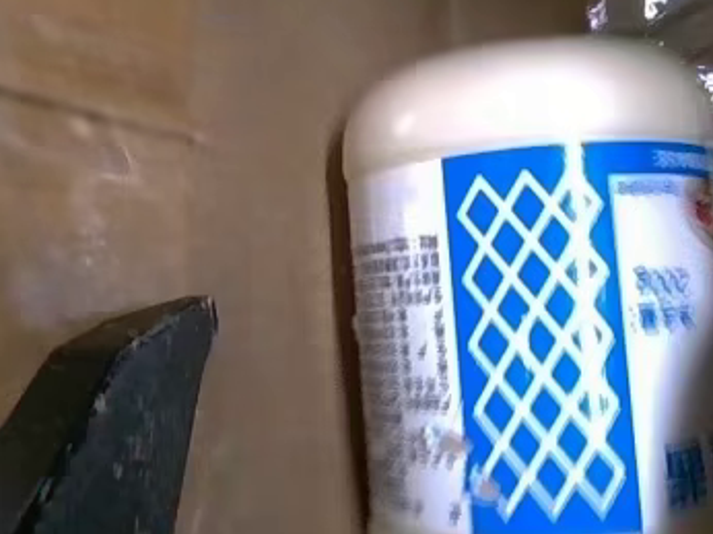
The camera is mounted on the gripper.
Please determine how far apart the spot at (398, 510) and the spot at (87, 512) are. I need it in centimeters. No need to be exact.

5

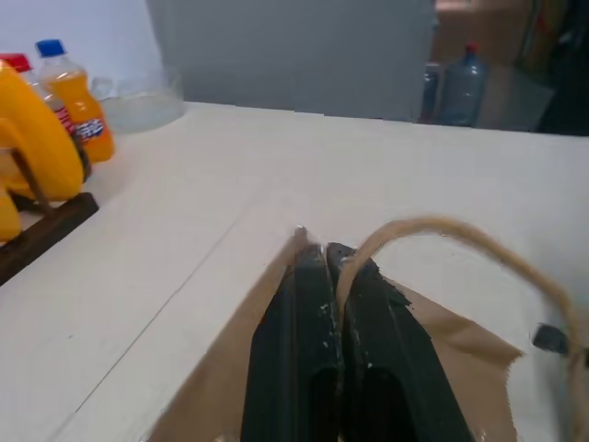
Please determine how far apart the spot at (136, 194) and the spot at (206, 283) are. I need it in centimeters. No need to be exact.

19

